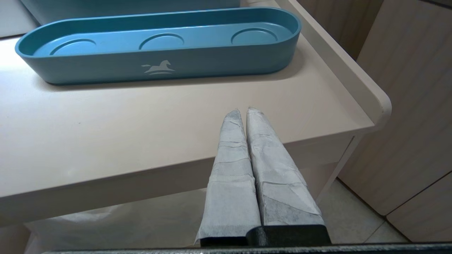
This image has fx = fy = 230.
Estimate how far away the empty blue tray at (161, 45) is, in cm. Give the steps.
Real size ≈ 36.2 cm
Edges: (17, 53), (298, 38)
Apparent size = √((298 − 17)² + (53 − 38)²) = 281 px
Depth = focal length × real size / apparent size = 230 × 36.2 / 281 = 29.6 cm
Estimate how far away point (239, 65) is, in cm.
30.0
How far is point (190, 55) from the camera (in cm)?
28.5
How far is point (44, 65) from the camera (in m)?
0.298
